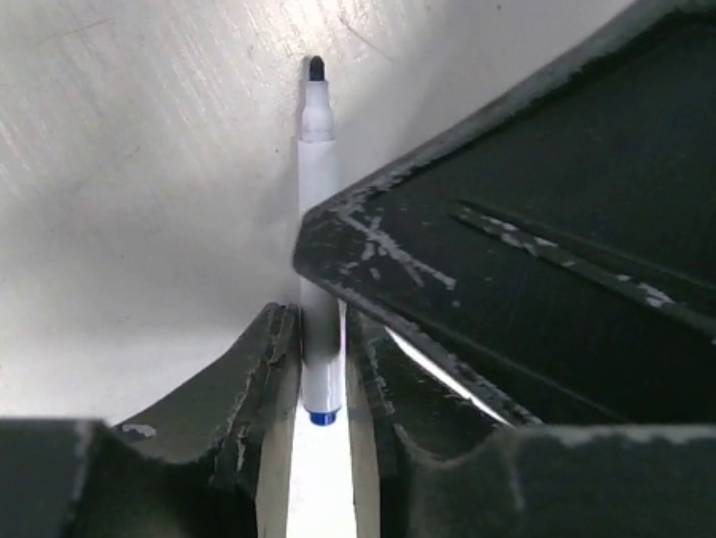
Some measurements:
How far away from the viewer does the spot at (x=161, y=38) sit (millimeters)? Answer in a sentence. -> From where the picture was taken, the spot at (x=161, y=38) is about 124 mm away.
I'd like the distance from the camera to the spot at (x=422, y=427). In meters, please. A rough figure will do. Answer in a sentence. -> From the viewpoint of this photo, the spot at (x=422, y=427) is 0.08 m away.
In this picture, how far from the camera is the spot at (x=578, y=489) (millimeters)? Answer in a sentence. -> The spot at (x=578, y=489) sits 33 mm from the camera.
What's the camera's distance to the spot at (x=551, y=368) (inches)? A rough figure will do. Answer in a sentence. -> The camera is separated from the spot at (x=551, y=368) by 4 in.
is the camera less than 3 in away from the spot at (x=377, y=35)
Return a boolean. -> false
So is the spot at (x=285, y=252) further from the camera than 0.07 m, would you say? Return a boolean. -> true
